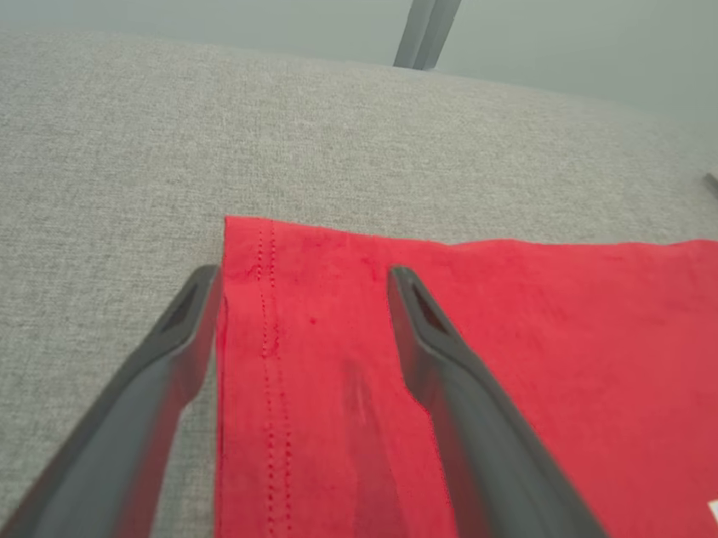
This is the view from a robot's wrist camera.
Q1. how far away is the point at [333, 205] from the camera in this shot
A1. The point at [333, 205] sits about 18.1 centimetres away.

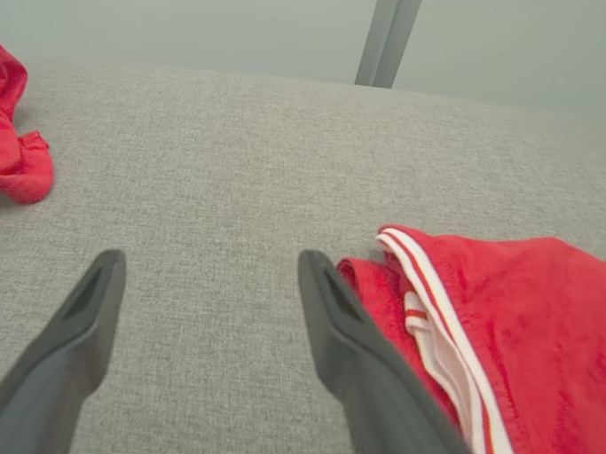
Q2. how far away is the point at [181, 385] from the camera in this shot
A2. The point at [181, 385] sits about 16.7 centimetres away.

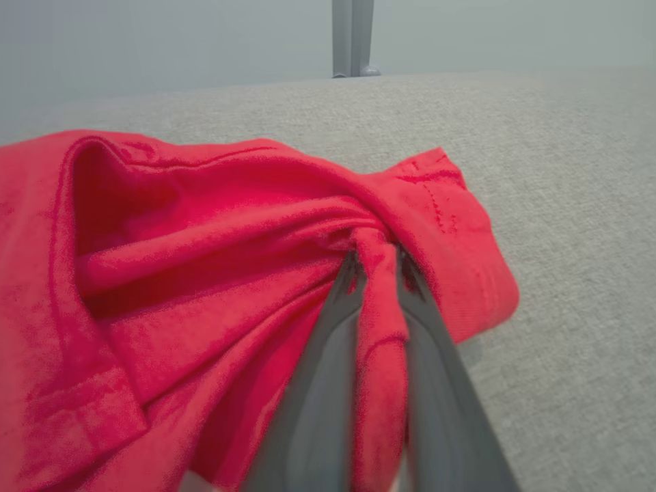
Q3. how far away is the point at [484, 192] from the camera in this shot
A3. The point at [484, 192] sits about 17.3 centimetres away.

